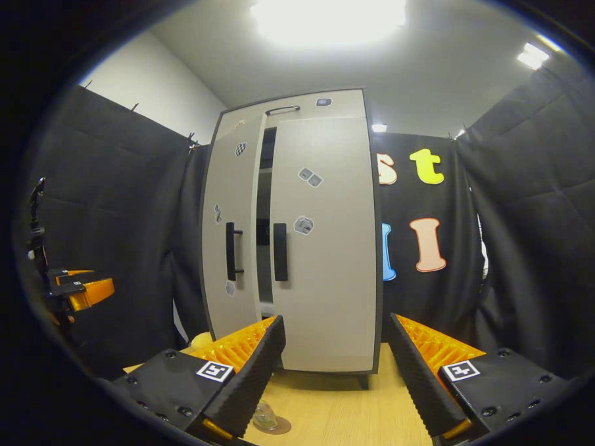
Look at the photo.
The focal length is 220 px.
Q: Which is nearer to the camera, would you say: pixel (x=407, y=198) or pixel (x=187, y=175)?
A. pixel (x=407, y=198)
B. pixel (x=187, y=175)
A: A
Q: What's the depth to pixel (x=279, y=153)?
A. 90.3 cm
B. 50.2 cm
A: B
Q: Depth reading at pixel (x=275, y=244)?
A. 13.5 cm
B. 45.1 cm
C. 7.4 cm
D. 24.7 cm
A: B
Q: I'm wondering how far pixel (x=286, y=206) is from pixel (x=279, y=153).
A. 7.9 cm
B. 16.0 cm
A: B
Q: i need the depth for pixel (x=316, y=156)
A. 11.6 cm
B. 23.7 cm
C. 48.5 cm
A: C
